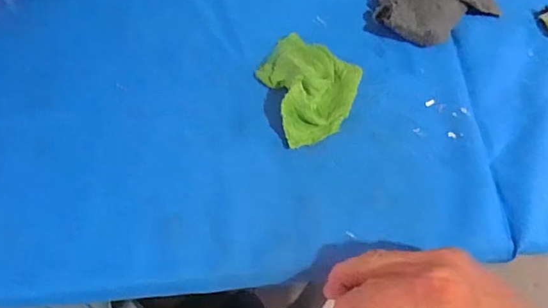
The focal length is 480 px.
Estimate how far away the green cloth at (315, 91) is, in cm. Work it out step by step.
Opposite edges: (341, 59), (290, 148)
Real size: about 9.2 cm
Size in the image = sqrt((341 - 290)^2 + (148 - 59)^2) = 103 px
Depth = focal length * real size / size in the image = 480 * 9.2 / 103 = 42.9 cm
